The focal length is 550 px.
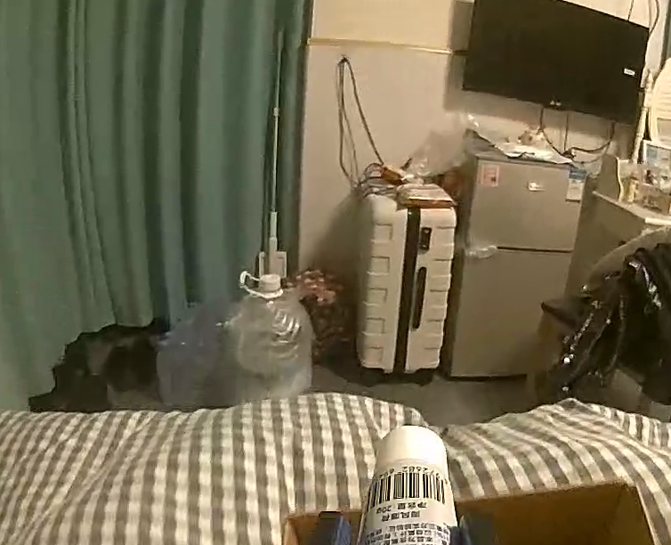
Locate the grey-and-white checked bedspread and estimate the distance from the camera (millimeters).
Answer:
[110,520], 336 millimeters

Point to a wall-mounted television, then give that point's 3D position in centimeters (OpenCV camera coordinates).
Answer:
(551, 48), at (74.8, -85.9, 179.2)

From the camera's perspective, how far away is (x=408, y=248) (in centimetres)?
164.7

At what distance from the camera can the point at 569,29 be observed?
1.764 m

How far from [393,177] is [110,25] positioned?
3.948ft

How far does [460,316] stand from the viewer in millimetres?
1776

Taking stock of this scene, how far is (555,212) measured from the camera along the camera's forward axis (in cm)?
170.1

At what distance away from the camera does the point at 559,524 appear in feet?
0.962

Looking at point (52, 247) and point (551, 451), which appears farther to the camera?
point (52, 247)

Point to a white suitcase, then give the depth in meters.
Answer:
[404,288], 1.692 meters

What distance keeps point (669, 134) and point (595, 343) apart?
4.236 feet

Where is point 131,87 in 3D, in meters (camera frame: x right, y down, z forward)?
(-0.756, -0.708, 1.860)

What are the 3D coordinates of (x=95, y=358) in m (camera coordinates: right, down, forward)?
(-0.886, 0.276, 1.865)

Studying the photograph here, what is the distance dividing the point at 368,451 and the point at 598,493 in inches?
8.42

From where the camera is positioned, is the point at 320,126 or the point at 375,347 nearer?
the point at 375,347

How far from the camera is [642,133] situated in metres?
1.847

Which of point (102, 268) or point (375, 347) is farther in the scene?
point (102, 268)

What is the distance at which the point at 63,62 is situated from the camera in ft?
5.702

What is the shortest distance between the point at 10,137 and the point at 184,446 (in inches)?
57.72

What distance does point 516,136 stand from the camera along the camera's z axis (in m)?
1.942

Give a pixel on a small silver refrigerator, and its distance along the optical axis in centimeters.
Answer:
(515, 262), 173.4 centimeters
